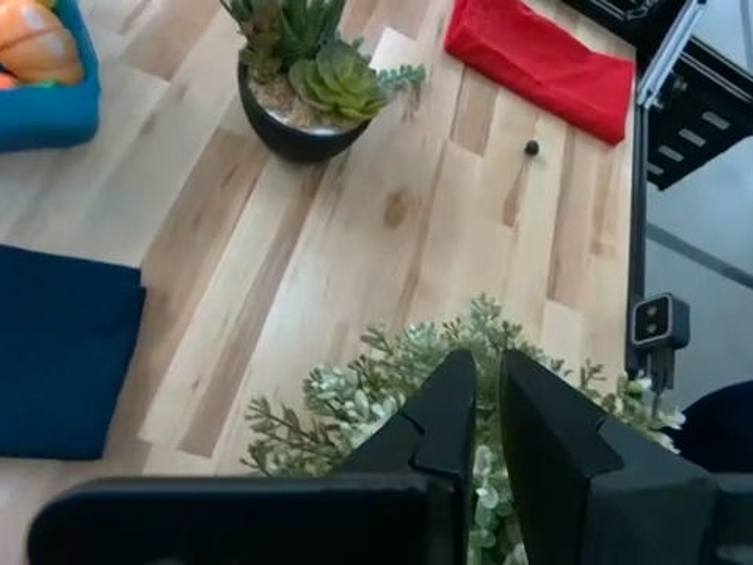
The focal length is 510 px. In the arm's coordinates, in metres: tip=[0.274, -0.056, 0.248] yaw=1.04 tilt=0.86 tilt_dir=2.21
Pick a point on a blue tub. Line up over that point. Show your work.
Blue tub: at (25, 118)
Spot straight below the gripper: (297, 470)
Gap right in the picture ~ -0.188 m
Gap up in the picture ~ 0.185 m
Picture right, in the arm's axes = (cos(yaw), sin(yaw)) = (cos(1.04), sin(1.04)) = (0.506, 0.862)
Picture up, in the arm's axes = (-sin(yaw), cos(yaw)) = (-0.862, 0.506)
Move = gap right * picture right + gap up * picture up = -0.188 * (0.506, 0.862) + 0.185 * (-0.862, 0.506) = (-0.255, -0.068) m
New position = tip + move = (0.274, -0.056) + (-0.255, -0.068) = (0.019, -0.124) m
Length of the move = sqrt((-0.255)**2 + (-0.068)**2) = 0.264 m
Already lined up (within 0.02 m)? 0.264 >= 0.02, so no
